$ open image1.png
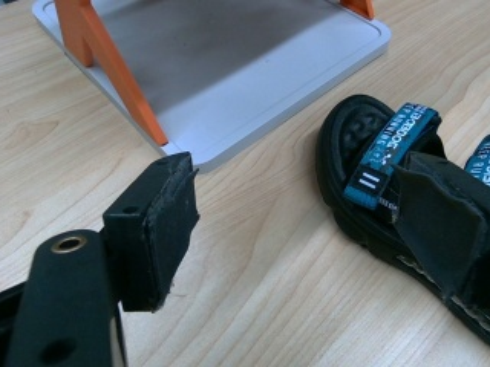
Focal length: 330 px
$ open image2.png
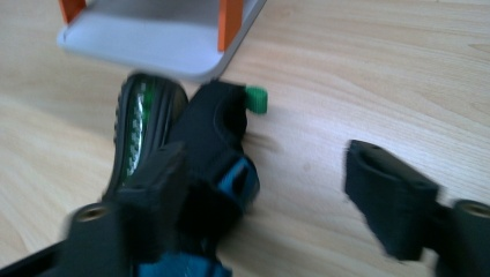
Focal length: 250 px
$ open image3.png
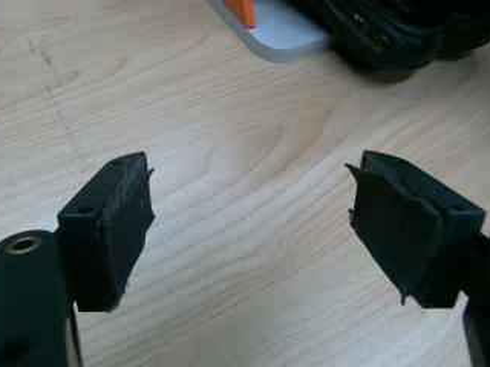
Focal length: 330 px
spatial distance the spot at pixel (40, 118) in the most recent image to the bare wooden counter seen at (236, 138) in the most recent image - 0.119 m.
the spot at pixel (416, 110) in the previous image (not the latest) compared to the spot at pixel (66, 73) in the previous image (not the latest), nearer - The spot at pixel (416, 110) in the previous image (not the latest).
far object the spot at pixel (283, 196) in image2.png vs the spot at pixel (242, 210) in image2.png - The spot at pixel (283, 196) in image2.png.
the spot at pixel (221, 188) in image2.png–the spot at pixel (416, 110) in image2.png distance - 0.155 m.
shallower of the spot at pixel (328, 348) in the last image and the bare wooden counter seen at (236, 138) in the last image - The spot at pixel (328, 348) in the last image.
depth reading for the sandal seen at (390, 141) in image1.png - 0.175 m.
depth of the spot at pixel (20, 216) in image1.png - 0.221 m.
